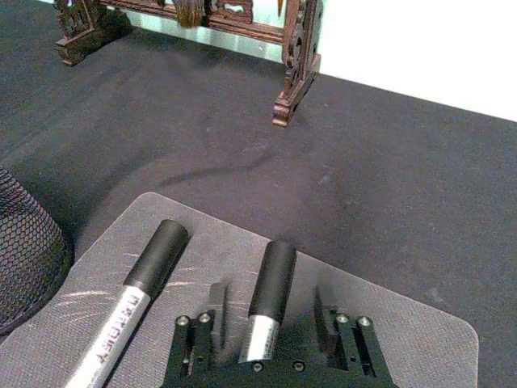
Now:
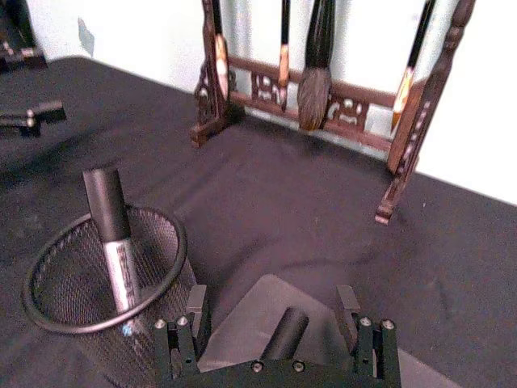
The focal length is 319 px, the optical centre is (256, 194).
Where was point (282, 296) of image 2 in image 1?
[161, 212]
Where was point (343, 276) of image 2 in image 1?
[233, 183]
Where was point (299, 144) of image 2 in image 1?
[194, 55]
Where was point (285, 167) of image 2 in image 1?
[176, 80]
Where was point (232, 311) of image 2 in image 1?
[100, 236]
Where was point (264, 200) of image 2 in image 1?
[148, 115]
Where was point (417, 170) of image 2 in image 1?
[321, 71]
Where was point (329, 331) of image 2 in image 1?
[209, 240]
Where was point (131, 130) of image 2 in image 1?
out of view
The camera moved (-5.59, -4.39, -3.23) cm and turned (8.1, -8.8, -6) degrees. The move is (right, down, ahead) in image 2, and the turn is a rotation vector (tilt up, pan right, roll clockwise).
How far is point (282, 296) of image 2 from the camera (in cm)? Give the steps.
In image 1: (161, 212)
Lens distortion: small
Corrected for the turn = (161, 212) rotated by (-8.1, 8.8, 6) degrees = (208, 249)
Disparity in x = 208 - 282 = -74 px
Pixels from centre = 208 - 256 = -48 px
Depth = (focal length * move right - pixels from centre * move ahead) / disparity = (319 * (-5.59) - (-48) * (-3.23)) / (-74) = (-1783.21 - 155.04) / (-74) = -1938.25 / (-74) = 26.2 cm
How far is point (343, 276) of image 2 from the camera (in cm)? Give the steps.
In image 1: (233, 183)
Lens distortion: small
Corrected for the turn = (233, 183) rotated by (-8.1, 8.8, 6) degrees = (281, 228)
Disparity in x = 281 - 343 = -62 px
Pixels from centre = 281 - 256 = 25 px
Depth = (focal length * move right - pixels from centre * move ahead) / disparity = (319 * (-5.59) - 25 * (-3.23)) / (-62) = (-1783.21 - (-80.75)) / (-62) = -1702.46 / (-62) = 27.5 cm
